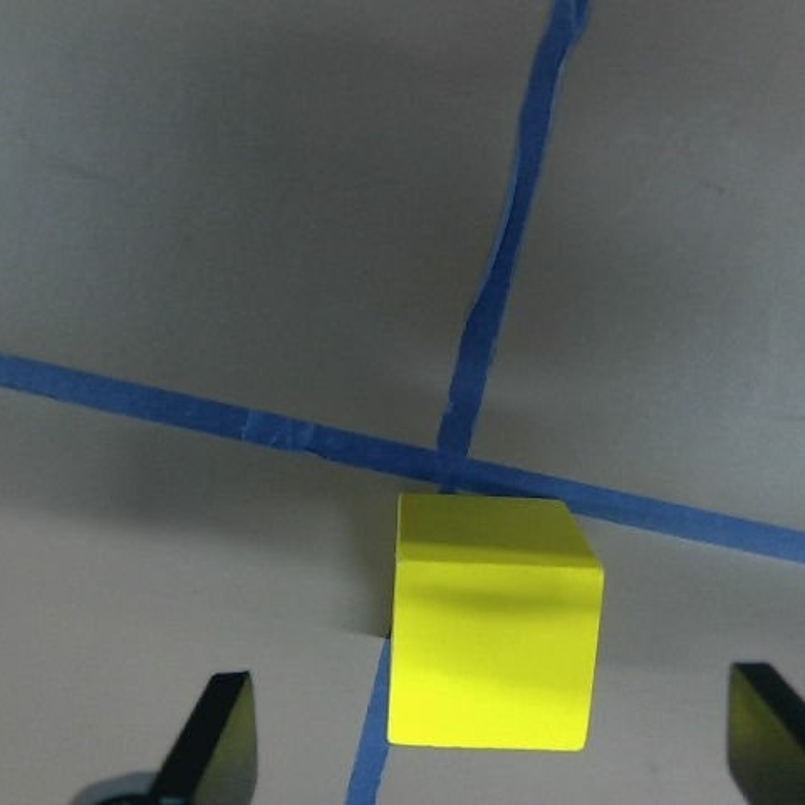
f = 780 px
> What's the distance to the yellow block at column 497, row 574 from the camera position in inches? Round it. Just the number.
7
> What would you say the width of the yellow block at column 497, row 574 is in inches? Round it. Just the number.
2
